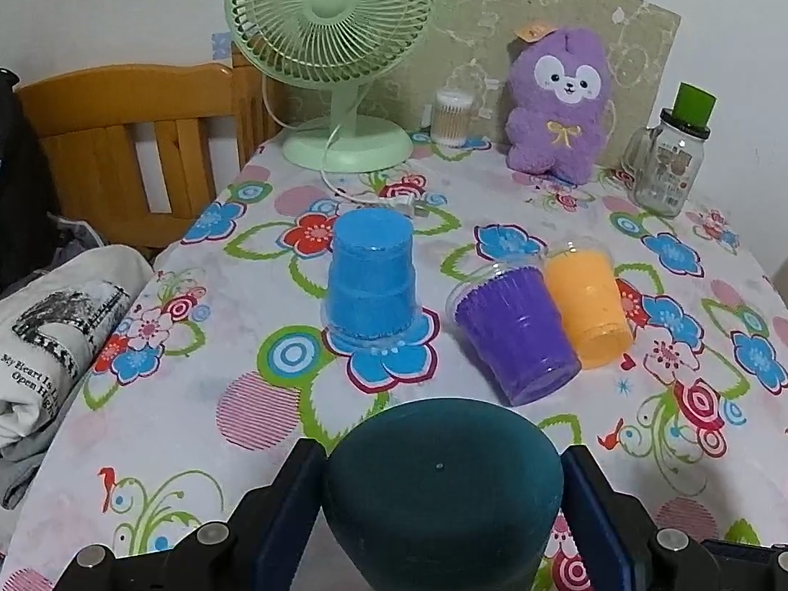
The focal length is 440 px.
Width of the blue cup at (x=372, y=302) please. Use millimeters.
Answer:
58
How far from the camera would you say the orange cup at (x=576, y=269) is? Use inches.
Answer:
12.4
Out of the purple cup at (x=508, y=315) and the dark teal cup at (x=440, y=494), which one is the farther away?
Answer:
purple cup
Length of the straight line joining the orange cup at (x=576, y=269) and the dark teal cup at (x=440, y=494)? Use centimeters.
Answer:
26.0
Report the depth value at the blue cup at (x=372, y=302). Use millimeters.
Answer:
296
